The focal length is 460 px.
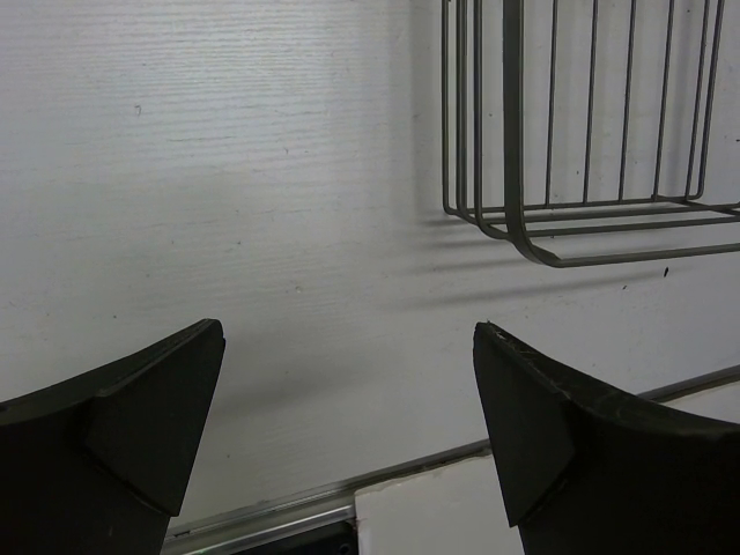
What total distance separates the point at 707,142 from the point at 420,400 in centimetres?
29.7

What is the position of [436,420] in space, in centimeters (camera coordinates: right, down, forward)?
(5.2, 9.6, 31.5)

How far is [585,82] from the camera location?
304mm

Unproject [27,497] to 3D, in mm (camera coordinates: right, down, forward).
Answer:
(-48, 31, 65)

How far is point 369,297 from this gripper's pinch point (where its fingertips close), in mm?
133

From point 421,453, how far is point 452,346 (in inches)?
3.12

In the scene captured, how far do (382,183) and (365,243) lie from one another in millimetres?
37

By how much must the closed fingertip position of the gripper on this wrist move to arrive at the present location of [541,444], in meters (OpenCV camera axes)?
(0.043, 0.017, -0.056)

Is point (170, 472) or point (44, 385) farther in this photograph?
point (44, 385)

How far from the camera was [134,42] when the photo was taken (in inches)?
8.61

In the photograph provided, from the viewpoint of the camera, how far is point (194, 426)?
0.13 meters

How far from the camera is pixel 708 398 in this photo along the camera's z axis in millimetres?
394

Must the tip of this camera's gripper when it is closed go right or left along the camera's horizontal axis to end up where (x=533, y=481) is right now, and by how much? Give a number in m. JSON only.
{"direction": "right", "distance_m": 0.042}

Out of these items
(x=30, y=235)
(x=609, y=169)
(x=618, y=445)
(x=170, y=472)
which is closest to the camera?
(x=618, y=445)

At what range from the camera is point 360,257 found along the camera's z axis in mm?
275

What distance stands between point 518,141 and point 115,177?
7.54 inches

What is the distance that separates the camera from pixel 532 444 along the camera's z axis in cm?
9.7

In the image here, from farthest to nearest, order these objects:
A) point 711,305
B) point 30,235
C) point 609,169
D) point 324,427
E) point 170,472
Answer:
point 711,305 > point 609,169 > point 324,427 > point 30,235 > point 170,472

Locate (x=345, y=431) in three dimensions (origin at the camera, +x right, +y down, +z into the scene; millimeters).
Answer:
(-10, 97, 294)

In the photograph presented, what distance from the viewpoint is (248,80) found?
0.780ft

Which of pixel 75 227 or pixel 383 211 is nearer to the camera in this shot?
pixel 75 227

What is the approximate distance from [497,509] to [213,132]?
32.6 cm

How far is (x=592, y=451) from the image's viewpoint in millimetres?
72

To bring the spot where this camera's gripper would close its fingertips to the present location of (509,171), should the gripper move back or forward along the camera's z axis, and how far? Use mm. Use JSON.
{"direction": "forward", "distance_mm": 24}

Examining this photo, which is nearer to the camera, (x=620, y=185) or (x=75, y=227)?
(x=75, y=227)

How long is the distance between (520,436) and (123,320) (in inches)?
8.37

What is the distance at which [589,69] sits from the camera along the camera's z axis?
0.30 meters
